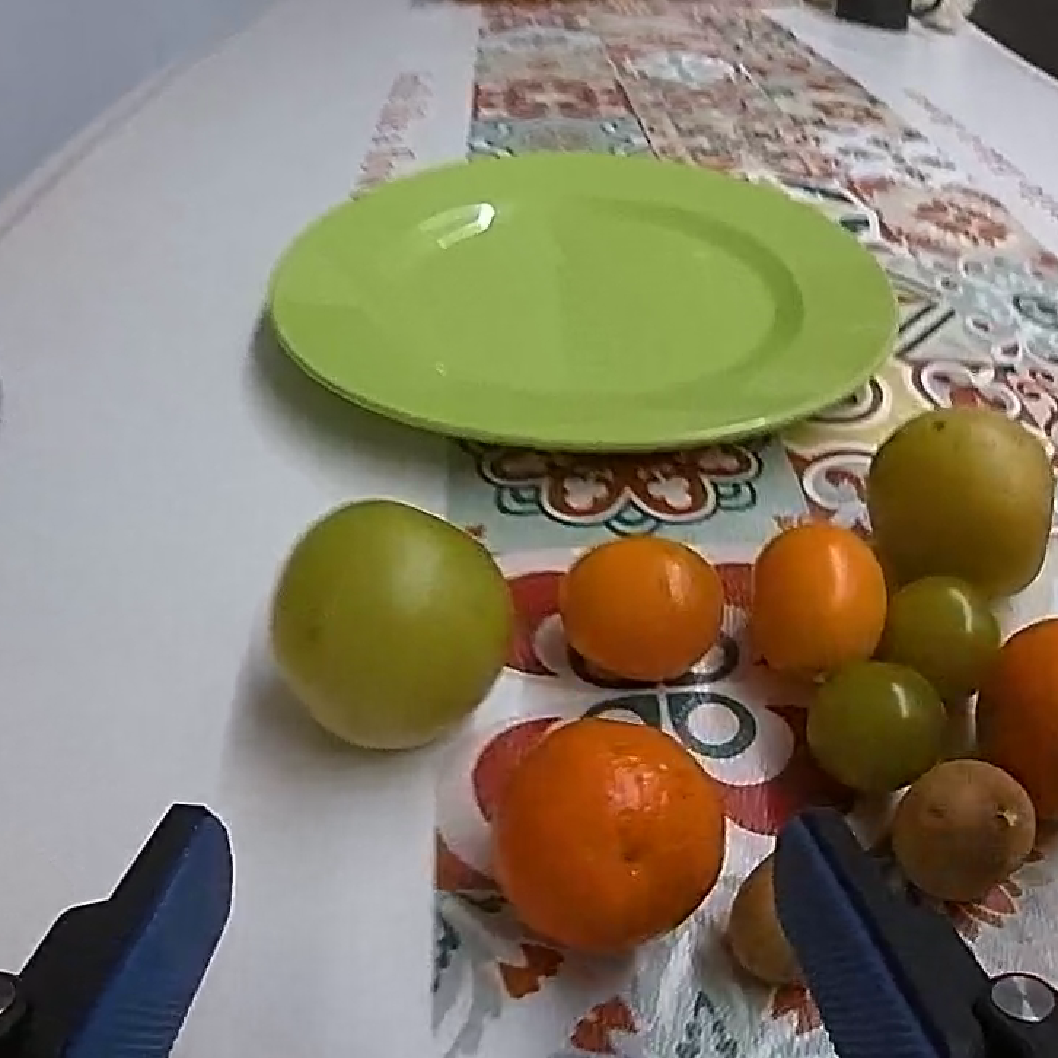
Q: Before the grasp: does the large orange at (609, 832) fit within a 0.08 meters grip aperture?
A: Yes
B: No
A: A
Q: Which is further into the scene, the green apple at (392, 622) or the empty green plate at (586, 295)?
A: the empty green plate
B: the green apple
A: A
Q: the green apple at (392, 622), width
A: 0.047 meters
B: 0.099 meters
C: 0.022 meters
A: A
